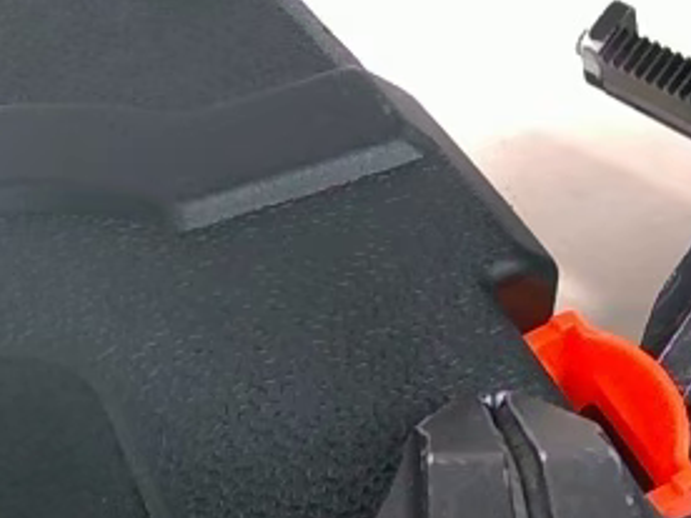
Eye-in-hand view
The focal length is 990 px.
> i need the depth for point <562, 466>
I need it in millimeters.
75
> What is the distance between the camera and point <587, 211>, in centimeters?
20
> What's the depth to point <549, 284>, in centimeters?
12
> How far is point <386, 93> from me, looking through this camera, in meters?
0.14
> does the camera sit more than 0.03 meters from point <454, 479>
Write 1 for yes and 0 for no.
1
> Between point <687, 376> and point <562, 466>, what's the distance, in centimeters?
6
